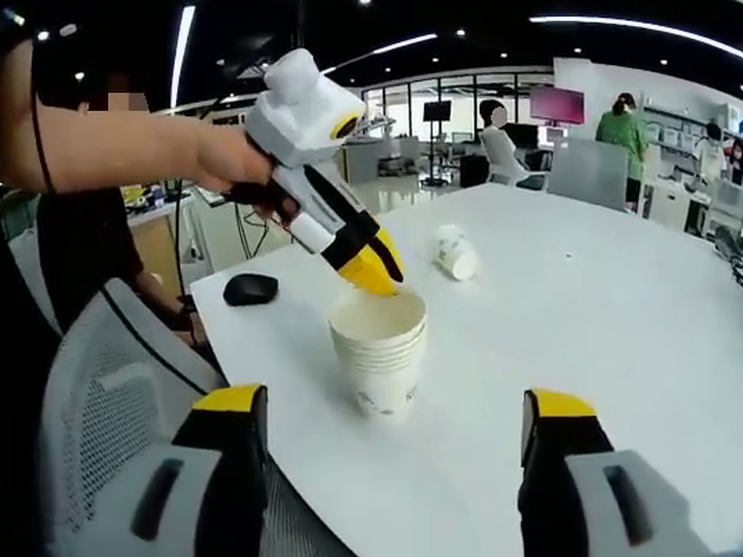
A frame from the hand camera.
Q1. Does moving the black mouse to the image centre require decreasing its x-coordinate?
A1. no

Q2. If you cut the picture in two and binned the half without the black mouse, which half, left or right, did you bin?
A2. right

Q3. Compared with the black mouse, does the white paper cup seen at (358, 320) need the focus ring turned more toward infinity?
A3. no

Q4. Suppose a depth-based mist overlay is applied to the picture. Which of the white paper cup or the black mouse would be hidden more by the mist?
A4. the black mouse

